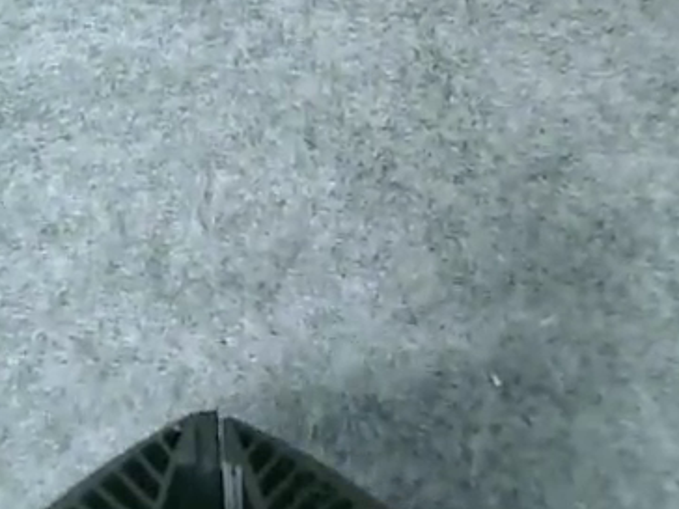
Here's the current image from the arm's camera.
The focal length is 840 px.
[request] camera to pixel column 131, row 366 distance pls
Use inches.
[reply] 6.8 inches
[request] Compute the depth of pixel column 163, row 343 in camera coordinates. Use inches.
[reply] 6.9 inches
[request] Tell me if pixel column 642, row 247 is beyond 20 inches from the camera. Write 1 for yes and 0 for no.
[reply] 0
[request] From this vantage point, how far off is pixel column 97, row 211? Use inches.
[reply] 7.4 inches
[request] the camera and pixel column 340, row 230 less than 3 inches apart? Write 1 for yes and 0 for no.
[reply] 0
